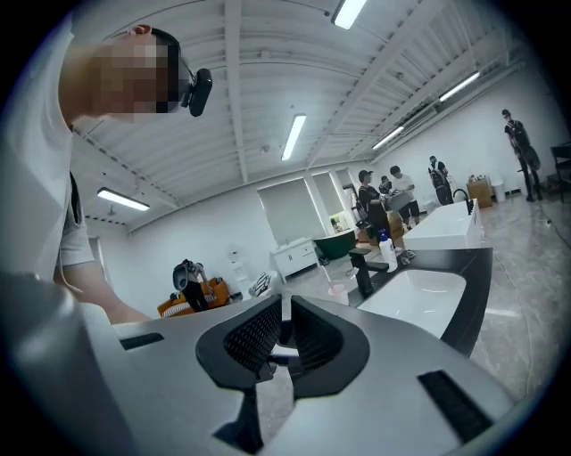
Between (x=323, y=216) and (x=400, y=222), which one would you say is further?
(x=323, y=216)

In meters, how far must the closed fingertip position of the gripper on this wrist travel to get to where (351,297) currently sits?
0.52

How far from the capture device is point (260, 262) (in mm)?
3443

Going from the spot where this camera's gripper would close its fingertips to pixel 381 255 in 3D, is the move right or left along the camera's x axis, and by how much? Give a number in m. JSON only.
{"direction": "right", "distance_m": 1.944}

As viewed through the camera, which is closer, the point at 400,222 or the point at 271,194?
the point at 400,222

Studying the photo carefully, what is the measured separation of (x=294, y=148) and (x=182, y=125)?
7.855 feet

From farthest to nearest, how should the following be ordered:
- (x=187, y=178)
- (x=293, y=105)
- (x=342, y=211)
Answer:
(x=342, y=211) → (x=187, y=178) → (x=293, y=105)

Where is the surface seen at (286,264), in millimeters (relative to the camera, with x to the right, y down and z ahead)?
(-2, 836, 3199)

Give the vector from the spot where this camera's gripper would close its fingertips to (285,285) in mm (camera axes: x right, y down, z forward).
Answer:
(-16, 1239, 2871)

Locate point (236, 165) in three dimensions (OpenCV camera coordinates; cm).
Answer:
(-113.7, -146.9, 278.7)

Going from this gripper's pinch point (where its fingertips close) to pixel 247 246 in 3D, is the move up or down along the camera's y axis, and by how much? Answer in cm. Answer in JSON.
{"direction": "down", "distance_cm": 38.2}

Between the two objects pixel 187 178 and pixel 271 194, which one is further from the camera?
pixel 271 194

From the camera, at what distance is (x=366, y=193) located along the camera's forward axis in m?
2.22

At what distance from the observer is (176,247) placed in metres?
2.99

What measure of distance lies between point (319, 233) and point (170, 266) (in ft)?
14.23

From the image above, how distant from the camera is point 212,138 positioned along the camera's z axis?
5.793 ft

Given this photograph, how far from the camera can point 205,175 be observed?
2.61 metres

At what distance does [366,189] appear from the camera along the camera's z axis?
2.23m

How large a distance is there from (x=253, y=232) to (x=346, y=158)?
3988mm

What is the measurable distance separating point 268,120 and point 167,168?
1.99 m

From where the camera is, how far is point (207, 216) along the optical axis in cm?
326.4

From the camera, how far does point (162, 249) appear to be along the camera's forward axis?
2884 mm

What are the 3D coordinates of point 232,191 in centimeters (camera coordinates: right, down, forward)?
(-149.8, -106.5, 347.9)

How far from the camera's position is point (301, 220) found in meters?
3.87

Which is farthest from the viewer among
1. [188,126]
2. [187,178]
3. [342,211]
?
[342,211]

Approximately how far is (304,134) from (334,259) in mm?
3061

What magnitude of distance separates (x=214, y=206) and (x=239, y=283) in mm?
2112
